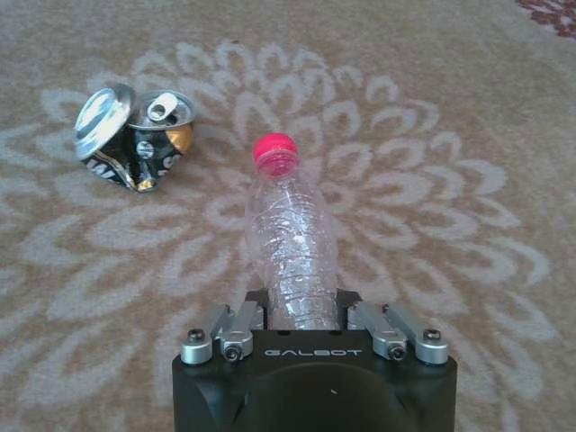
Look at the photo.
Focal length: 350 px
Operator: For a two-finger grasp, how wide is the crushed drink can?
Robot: Width-wise, the crushed drink can comes in at 8.5 cm.
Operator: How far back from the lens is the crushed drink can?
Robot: The crushed drink can has a depth from the camera of 24.7 cm.
